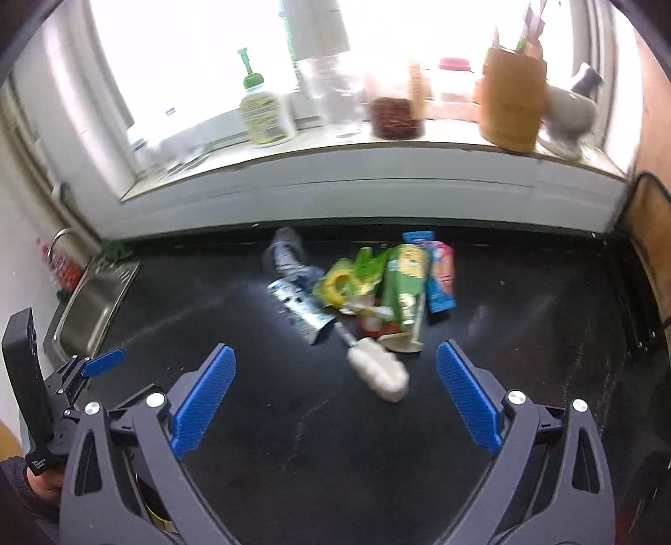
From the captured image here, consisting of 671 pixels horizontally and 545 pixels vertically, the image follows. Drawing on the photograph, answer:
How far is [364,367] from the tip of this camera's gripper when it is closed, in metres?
0.158

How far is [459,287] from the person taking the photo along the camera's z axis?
349 mm

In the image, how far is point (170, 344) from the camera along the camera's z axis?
0.386 metres

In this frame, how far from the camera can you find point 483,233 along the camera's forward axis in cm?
36.8

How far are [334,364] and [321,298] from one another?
0.095m

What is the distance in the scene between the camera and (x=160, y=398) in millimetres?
63

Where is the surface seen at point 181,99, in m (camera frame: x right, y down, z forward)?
(-0.315, -0.357, 0.355)

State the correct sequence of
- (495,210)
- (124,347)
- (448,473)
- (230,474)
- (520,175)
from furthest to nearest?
(124,347) > (495,210) > (520,175) > (230,474) > (448,473)

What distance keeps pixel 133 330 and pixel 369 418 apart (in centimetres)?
51.0

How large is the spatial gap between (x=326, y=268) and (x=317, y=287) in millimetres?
62

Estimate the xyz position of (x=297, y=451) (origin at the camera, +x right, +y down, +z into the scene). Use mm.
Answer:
(-48, 214, 256)

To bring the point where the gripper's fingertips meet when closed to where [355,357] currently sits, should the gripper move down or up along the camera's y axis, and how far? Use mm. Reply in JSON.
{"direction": "down", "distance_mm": 58}

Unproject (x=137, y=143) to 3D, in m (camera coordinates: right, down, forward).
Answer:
(-0.431, -0.285, 0.371)

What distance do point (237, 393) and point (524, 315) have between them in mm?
425

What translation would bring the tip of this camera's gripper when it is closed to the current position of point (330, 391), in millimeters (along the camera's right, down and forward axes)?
(-10, 108, 170)

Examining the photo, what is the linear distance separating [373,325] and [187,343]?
31.7 centimetres

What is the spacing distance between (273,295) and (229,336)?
9.9cm

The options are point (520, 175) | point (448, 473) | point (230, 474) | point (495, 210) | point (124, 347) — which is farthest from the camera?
point (124, 347)

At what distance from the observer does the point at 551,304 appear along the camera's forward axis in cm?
29.1

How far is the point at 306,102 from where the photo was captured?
343 mm

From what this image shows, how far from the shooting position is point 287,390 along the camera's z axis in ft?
1.012

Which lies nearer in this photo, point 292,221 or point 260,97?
point 260,97

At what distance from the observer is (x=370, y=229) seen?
0.418 metres

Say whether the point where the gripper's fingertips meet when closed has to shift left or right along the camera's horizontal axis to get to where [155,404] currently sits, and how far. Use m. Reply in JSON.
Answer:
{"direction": "left", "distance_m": 0.060}

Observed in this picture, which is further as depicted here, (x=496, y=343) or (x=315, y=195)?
(x=315, y=195)

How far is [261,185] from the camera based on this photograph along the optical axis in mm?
399

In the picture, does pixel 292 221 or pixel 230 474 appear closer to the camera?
pixel 230 474
